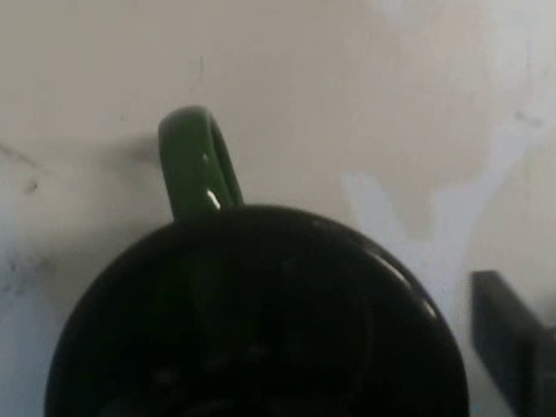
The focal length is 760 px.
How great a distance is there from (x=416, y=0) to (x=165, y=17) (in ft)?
0.227

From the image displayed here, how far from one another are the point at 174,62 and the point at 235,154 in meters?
0.031

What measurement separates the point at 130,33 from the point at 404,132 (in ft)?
0.266

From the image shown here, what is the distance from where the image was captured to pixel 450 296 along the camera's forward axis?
220mm

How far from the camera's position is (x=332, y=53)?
21.2 cm

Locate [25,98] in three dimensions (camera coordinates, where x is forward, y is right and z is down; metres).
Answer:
(0.209, -0.070, -0.031)

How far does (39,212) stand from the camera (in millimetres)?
212

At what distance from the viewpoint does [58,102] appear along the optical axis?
209 millimetres

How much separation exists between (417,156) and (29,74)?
0.110m

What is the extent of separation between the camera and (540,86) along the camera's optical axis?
8.46 inches

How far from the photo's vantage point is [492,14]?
8.36 inches

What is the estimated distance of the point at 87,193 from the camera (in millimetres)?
212

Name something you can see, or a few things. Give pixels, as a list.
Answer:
- green mug (254, 330)

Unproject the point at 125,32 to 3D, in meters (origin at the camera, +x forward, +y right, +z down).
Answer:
(0.209, -0.042, -0.049)

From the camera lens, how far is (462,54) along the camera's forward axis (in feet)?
0.699
